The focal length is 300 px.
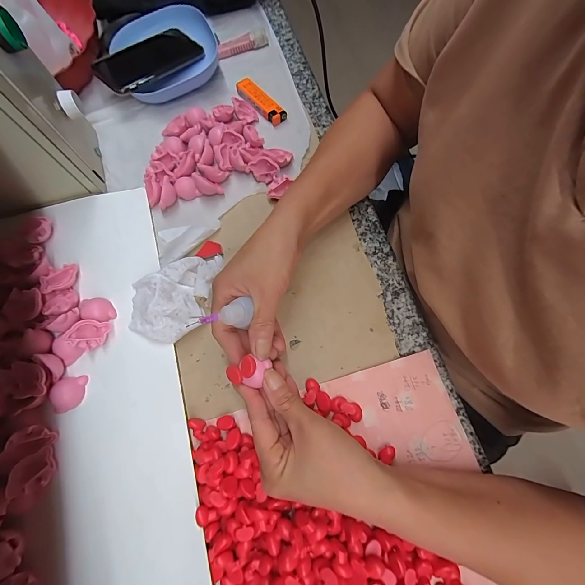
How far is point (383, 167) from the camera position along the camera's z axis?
1.109ft

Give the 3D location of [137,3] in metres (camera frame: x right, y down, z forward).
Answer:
(-0.223, -0.417, 0.431)

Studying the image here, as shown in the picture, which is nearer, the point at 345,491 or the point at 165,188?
the point at 345,491

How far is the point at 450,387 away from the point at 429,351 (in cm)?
3.9

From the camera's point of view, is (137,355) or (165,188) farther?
(165,188)

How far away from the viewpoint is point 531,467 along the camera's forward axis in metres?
0.575

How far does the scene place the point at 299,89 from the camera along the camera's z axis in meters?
0.413

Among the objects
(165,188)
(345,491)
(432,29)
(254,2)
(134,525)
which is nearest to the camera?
(345,491)

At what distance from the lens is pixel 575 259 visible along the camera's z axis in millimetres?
168

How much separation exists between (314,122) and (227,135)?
0.118 metres

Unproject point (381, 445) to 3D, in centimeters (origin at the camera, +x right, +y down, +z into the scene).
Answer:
(8.4, 14.4, 28.1)

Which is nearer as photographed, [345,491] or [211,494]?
[345,491]

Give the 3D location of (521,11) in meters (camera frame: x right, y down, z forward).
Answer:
(0.129, -0.158, 0.169)

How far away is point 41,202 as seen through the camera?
0.339 metres

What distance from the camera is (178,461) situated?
290mm

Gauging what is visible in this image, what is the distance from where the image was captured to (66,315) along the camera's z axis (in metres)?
0.280

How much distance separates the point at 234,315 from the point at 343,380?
0.132 m

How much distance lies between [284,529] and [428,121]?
34.5cm

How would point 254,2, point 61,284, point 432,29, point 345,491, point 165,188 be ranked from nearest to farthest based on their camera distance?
point 345,491 < point 432,29 < point 61,284 < point 165,188 < point 254,2

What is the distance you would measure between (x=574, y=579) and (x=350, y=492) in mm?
159

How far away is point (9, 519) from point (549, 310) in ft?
1.404

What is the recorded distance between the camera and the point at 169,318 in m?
0.299

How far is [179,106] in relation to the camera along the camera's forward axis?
0.407m
